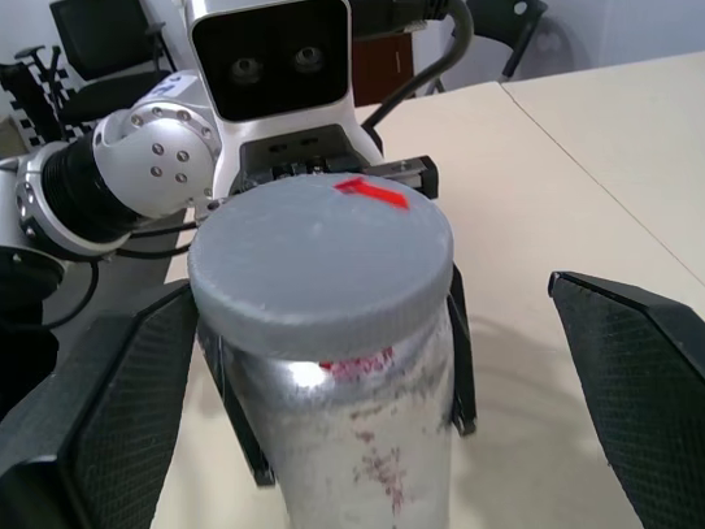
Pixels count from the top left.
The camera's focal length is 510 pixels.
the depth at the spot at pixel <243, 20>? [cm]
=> Somewhere near 12.2 cm.
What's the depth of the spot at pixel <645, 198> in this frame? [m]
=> The spot at pixel <645, 198> sits about 0.408 m away.
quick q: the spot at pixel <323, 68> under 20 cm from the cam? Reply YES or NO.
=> YES
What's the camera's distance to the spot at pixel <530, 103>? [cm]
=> About 58.2 cm.
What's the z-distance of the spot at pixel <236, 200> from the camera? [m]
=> It's roughly 0.103 m from the lens.
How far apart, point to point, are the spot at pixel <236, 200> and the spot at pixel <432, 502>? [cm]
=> It's about 7.6 cm.
